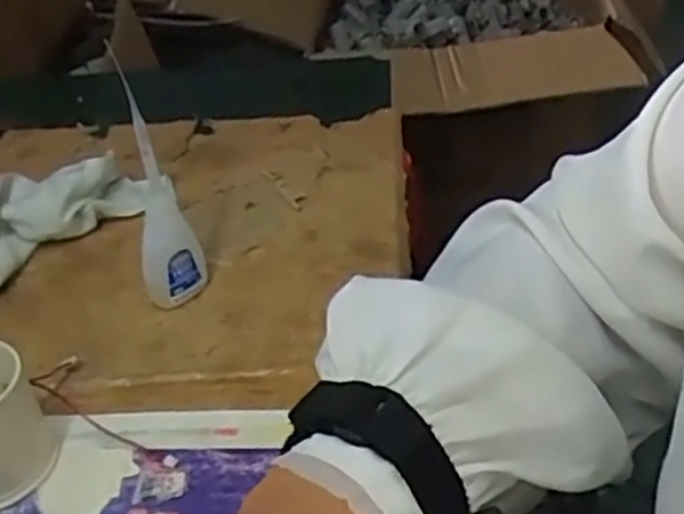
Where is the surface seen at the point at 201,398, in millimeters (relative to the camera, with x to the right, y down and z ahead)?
(-66, 66, 384)

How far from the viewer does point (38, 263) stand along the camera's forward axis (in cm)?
48.4

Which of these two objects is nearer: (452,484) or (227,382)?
(452,484)

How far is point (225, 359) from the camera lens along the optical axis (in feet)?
1.325

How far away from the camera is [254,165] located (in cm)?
55.9

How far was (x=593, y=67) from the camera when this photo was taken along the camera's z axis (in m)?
1.230

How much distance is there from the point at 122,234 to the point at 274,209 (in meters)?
0.095

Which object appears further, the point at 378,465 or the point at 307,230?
the point at 307,230

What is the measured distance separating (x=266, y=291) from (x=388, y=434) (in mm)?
189

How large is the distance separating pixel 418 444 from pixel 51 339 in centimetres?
23.1

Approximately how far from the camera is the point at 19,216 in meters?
0.482

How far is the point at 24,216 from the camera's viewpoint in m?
0.482

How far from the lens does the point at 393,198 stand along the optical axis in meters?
0.518

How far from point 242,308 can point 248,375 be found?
0.179 ft

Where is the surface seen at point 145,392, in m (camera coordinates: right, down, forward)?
(-0.093, 0.064, 0.388)

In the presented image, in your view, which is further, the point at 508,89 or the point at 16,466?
the point at 508,89

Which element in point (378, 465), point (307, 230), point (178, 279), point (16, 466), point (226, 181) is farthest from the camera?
point (226, 181)

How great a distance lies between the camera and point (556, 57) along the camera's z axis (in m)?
1.271

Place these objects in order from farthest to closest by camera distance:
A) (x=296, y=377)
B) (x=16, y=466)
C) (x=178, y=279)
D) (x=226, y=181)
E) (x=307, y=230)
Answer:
(x=226, y=181) > (x=307, y=230) > (x=178, y=279) > (x=296, y=377) > (x=16, y=466)

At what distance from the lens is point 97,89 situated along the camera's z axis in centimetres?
70.0

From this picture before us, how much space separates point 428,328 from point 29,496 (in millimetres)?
182

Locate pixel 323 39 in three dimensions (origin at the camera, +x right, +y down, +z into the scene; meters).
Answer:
(-0.035, -0.410, 1.538)
